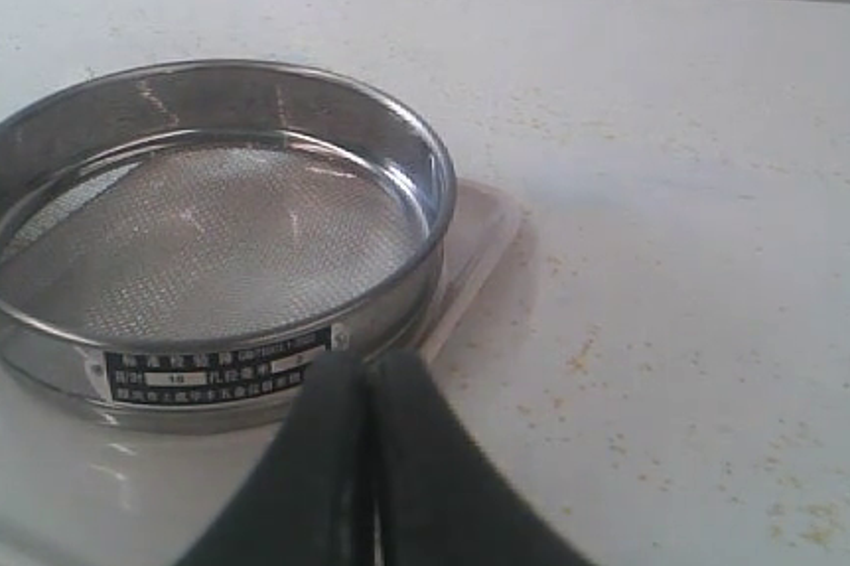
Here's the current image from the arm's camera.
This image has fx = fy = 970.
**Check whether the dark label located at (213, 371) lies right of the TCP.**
No

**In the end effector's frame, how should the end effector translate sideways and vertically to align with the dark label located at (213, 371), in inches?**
Move 1.8 inches left and 4.0 inches down.

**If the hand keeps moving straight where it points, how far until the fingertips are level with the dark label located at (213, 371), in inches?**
6.9 inches along the approach axis.

